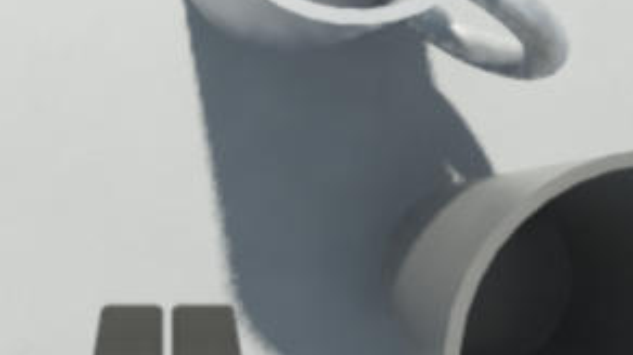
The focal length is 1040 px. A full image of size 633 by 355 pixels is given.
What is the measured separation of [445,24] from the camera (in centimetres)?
28.8

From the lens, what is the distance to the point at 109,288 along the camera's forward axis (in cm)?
30.7

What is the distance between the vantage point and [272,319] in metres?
0.315

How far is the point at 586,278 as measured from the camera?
317mm

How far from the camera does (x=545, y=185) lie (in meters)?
0.208
